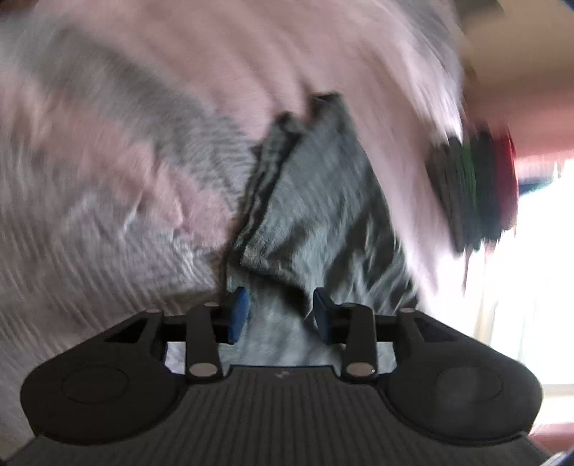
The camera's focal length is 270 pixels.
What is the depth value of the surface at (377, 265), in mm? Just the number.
305
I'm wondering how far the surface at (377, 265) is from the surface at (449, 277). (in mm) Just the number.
456
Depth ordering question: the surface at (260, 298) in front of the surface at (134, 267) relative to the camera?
No.
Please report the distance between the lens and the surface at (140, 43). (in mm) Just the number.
141
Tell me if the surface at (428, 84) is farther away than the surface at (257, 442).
Yes.
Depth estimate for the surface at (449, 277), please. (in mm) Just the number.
610
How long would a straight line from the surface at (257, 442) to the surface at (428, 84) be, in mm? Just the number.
960
